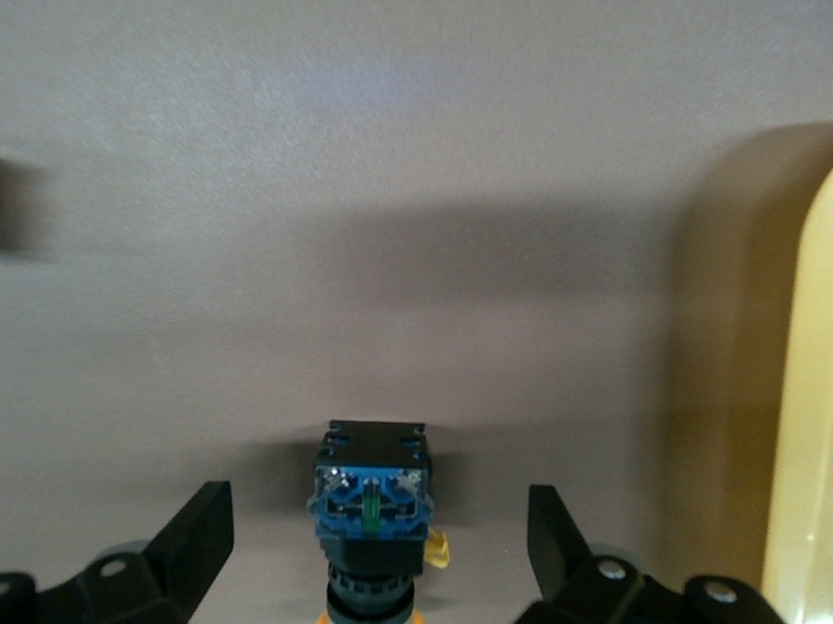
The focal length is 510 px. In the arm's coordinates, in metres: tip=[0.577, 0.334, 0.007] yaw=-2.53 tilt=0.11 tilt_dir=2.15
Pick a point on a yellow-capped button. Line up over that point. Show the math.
Yellow-capped button: at (371, 514)
Where the gripper would land: (386, 497)
Error right in the picture ≈ -0.003 m
Error up in the picture ≈ 0.006 m, ignoring height (the point only appears below the landing spot because of the viewpoint)
Picture right, in the arm's axes = (cos(yaw), sin(yaw)) = (cos(-2.53), sin(-2.53)) = (-0.819, -0.574)
Picture up, in the arm's axes = (-sin(yaw), cos(yaw)) = (0.574, -0.819)
Move = error right × picture right + error up × picture up = -0.003 × (-0.819, -0.574) + 0.006 × (0.574, -0.819) = (0.006, -0.003) m
New position = tip + move = (0.577, 0.334) + (0.006, -0.003) = (0.583, 0.331) m
Distance to move = √(0.006² + (-0.003)²) = 0.007 m
Lined up already (within 0.02 m)? 0.007 < 0.02, so yes
